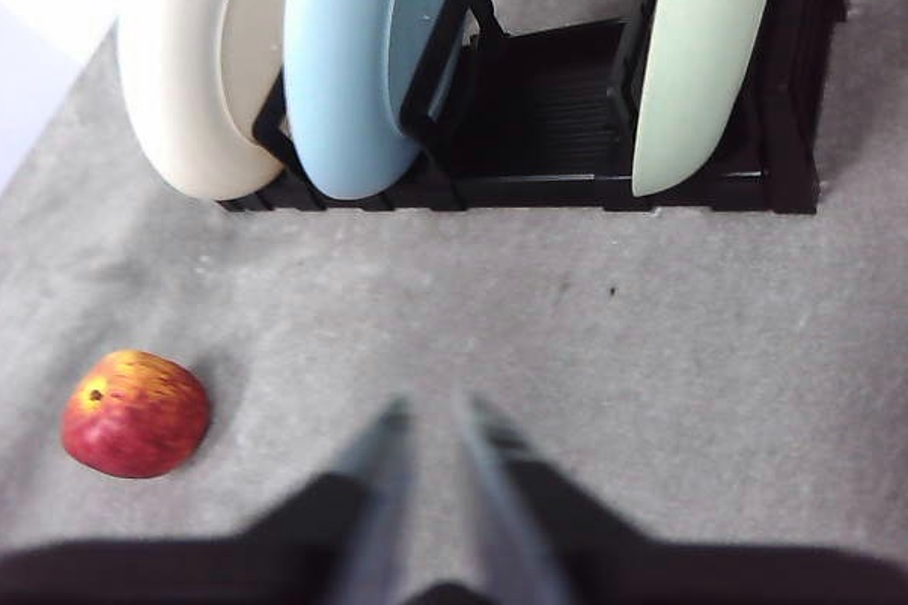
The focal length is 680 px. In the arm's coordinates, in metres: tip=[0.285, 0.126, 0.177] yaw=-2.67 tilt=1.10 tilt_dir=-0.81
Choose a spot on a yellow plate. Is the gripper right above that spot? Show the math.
Yellow plate: pixel (185, 54)
Going straight down, the gripper lands at: (650, 591)
Offset right in the picture ≈ -0.152 m
Offset up in the picture ≈ 0.238 m
Picture right, in the arm's axes = (cos(yaw), sin(yaw)) = (cos(-2.67), sin(-2.67)) = (-0.891, -0.454)
Picture up, in the arm's axes = (-sin(yaw), cos(yaw)) = (0.454, -0.891)
Move = offset right × picture right + offset up × picture up = -0.152 × (-0.891, -0.454) + 0.238 × (0.454, -0.891) = (0.243, -0.143) m
Target = tip + move = (0.285, 0.126) + (0.243, -0.143) = (0.528, -0.017) m
Distance to move = √(0.243² + (-0.143)²) = 0.282 m
Lined up (within 0.02 m)? 0.282 ≥ 0.02, so no
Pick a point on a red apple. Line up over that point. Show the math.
Red apple: pixel (136, 413)
Going straight down, the gripper lands at: (650, 591)
Offset right in the picture ≈ -0.250 m
Offset up in the picture ≈ 0.107 m
Picture right, in the arm's axes = (cos(yaw), sin(yaw)) = (cos(-2.67), sin(-2.67)) = (-0.891, -0.454)
Picture up, in the arm's axes = (-sin(yaw), cos(yaw)) = (0.454, -0.891)
Move = offset right × picture right + offset up × picture up = -0.250 × (-0.891, -0.454) + 0.107 × (0.454, -0.891) = (0.271, 0.018) m
Target = tip + move = (0.285, 0.126) + (0.271, 0.018) = (0.556, 0.144) m
Distance to move = √(0.271² + 0.018²) = 0.272 m
Already lined up (within 0.02 m)? 0.272 ≥ 0.02, so no
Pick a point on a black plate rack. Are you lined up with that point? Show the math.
Black plate rack: pixel (547, 115)
Going straight down, the gripper lands at: (650, 591)
Offset right in the picture ≈ -0.007 m
Offset up in the picture ≈ 0.249 m
Picture right, in the arm's axes = (cos(yaw), sin(yaw)) = (cos(-2.67), sin(-2.67)) = (-0.891, -0.454)
Picture up, in the arm's axes = (-sin(yaw), cos(yaw)) = (0.454, -0.891)
Move = offset right × picture right + offset up × picture up = -0.007 × (-0.891, -0.454) + 0.249 × (0.454, -0.891) = (0.119, -0.219) m
Target = tip + move = (0.285, 0.126) + (0.119, -0.219) = (0.404, -0.093) m
Distance to move = √(0.119² + (-0.219)²) = 0.249 m
Lined up (within 0.02 m)? 0.249 ≥ 0.02, so no
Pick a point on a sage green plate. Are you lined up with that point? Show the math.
Sage green plate: pixel (705, 39)
Going straight down, the gripper lands at: (650, 591)
Offset right in the picture ≈ 0.071 m
Offset up in the picture ≈ 0.111 m
Picture right, in the arm's axes = (cos(yaw), sin(yaw)) = (cos(-2.67), sin(-2.67)) = (-0.891, -0.454)
Picture up, in the arm's axes = (-sin(yaw), cos(yaw)) = (0.454, -0.891)
Move = offset right × picture right + offset up × picture up = 0.071 × (-0.891, -0.454) + 0.111 × (0.454, -0.891) = (-0.013, -0.131) m
Target = tip + move = (0.285, 0.126) + (-0.013, -0.131) = (0.272, -0.005) m
Distance to move = √((-0.013)² + (-0.131)²) = 0.132 m
Lined up (within 0.02 m)? 0.132 ≥ 0.02, so no
